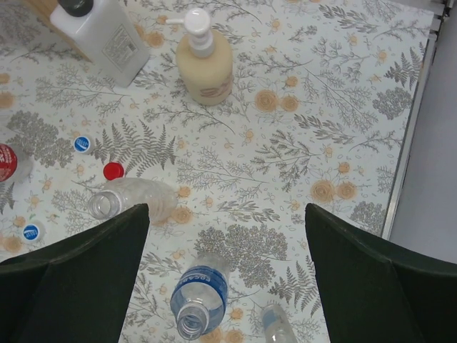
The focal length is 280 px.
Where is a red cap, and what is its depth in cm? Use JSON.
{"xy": [113, 170], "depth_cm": 47.1}
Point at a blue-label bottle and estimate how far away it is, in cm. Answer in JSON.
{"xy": [200, 289], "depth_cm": 30.0}
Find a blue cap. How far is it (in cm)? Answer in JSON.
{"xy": [82, 143], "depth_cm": 46.5}
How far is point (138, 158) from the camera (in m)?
0.478
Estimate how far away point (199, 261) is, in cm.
46.8
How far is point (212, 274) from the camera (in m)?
0.335
